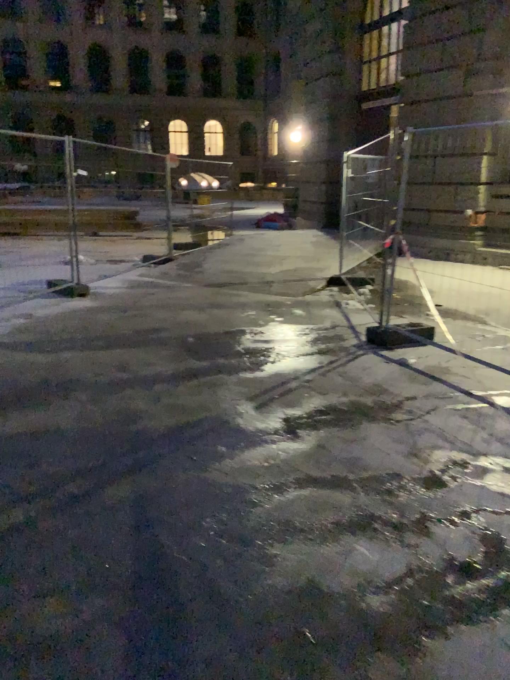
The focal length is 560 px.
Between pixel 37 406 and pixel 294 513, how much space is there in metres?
2.00

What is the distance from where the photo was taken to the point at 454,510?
105 inches

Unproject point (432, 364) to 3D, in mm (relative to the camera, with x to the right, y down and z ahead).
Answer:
(1521, 267, 4797)

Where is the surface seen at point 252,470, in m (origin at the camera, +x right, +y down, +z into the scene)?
(-0.01, 0.73, 3.00)

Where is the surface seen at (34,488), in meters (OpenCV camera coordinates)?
(-1.07, 0.76, 2.75)

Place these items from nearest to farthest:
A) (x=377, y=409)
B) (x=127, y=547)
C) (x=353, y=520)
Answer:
(x=127, y=547), (x=353, y=520), (x=377, y=409)

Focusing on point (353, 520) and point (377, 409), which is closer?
point (353, 520)

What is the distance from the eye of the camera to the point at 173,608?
2002mm

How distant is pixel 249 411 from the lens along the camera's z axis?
3768mm

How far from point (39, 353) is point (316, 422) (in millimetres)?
2549

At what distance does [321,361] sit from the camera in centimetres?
478

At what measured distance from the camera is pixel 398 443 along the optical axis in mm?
3334

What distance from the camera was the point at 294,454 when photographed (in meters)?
3.19

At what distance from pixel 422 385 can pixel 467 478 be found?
1.38 metres

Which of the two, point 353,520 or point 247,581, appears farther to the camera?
point 353,520

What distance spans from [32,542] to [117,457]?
2.60ft

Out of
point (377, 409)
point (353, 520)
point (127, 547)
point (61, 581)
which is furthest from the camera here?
point (377, 409)

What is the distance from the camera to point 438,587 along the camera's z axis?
2156mm

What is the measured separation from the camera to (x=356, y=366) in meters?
4.66

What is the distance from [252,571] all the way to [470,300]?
10.2ft

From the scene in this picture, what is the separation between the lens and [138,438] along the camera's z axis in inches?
131

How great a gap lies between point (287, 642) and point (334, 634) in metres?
0.17
